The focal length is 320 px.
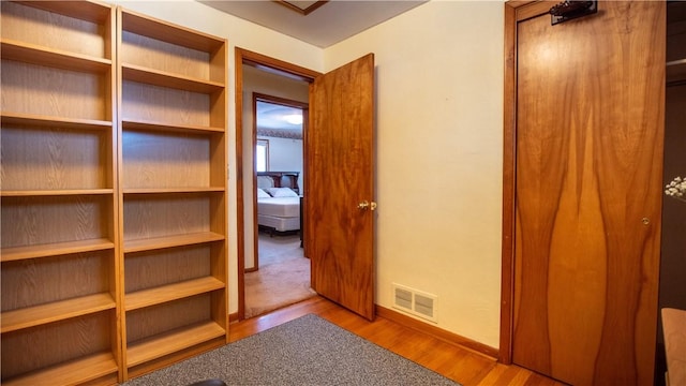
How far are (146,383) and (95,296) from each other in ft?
1.83

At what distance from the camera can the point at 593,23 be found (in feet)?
5.19

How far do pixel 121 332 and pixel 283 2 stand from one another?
2.24 metres

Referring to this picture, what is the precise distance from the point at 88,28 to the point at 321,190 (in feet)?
6.18

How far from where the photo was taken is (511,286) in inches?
73.2

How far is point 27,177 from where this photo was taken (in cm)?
164

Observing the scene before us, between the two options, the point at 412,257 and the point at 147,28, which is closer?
the point at 147,28

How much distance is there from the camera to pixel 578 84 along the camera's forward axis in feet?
5.34

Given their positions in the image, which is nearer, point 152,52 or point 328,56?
point 152,52

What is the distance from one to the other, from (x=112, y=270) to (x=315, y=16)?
2.16 metres

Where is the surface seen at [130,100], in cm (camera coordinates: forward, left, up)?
(195, 130, 57)

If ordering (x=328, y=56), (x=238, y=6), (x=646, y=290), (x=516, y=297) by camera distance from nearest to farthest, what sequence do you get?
(x=646, y=290)
(x=516, y=297)
(x=238, y=6)
(x=328, y=56)

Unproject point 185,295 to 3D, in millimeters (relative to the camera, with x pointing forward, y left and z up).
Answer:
(1922, 944, -615)

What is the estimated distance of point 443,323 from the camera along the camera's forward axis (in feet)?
7.18

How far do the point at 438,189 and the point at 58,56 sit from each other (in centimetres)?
223

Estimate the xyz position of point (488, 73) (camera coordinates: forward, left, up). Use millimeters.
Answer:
(1914, -869, 715)

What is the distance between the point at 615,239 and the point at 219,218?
2216mm

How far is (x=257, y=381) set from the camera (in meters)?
1.74

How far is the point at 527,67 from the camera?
178cm

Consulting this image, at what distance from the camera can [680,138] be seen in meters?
1.82

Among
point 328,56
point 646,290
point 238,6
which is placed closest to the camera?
point 646,290

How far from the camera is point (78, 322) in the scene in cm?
179

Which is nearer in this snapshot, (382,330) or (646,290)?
(646,290)
